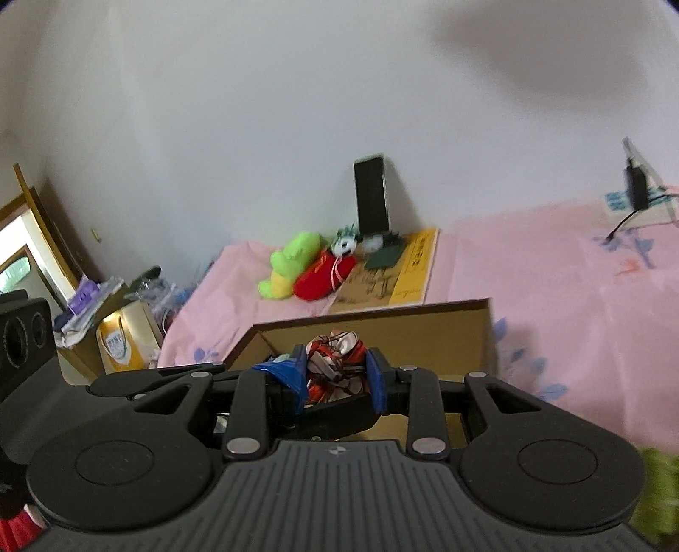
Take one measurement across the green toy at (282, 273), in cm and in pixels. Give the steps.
True size: about 18.3 cm
Edge pixels: (266, 298), (309, 232)
Size in the image = sqrt((309 - 266)^2 + (298 - 232)^2) = 79 px
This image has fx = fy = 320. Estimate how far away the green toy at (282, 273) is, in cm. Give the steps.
Depth = focal length * true size / size in the image = 320 * 18.3 / 79 = 74.1 cm
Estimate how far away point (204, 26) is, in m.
0.52
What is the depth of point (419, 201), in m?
0.63
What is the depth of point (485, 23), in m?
0.37
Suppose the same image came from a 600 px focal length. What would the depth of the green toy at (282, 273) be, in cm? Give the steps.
Depth = focal length * true size / size in the image = 600 * 18.3 / 79 = 139.0 cm
